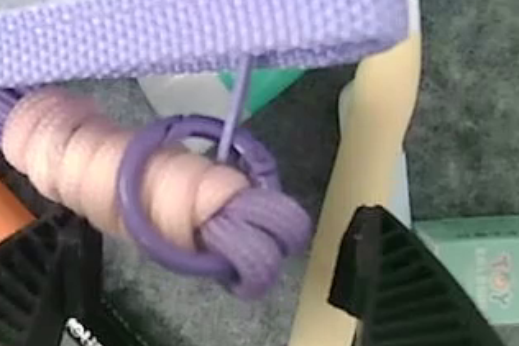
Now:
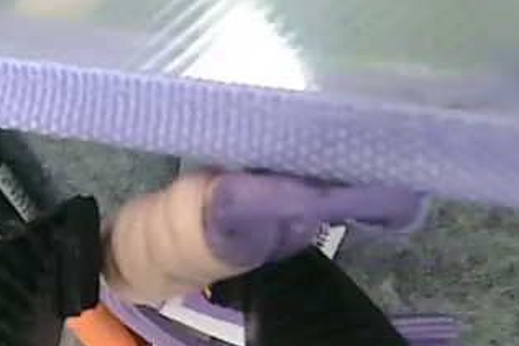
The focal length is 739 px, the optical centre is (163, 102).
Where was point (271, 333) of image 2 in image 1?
on the gripper
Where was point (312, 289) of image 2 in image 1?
on the gripper
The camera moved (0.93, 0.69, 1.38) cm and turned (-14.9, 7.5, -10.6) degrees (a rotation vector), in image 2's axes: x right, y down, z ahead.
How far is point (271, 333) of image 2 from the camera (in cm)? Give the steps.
In image 1: it moves with the camera, so can't triangulate
Estimated depth ≈ 9.7 cm
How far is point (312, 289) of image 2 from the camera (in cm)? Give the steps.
In image 1: it moves with the camera, so can't triangulate
Estimated depth ≈ 10.8 cm
